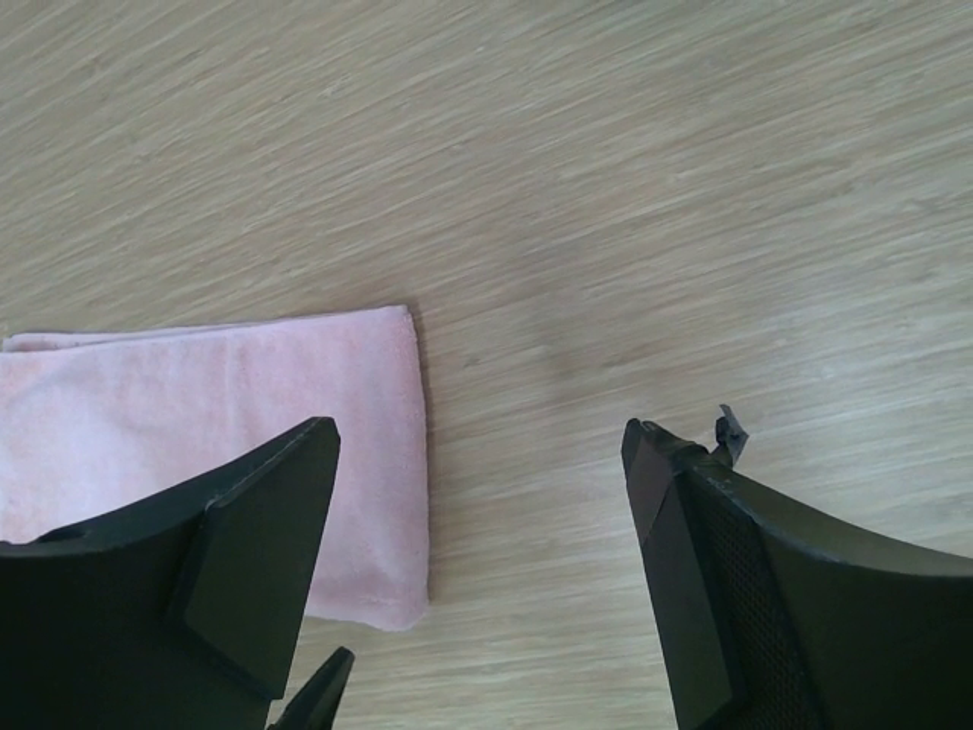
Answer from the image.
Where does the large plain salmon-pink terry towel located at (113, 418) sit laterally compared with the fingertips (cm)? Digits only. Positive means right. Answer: -27.1
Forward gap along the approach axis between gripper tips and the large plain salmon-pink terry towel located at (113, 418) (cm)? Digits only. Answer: 16.2
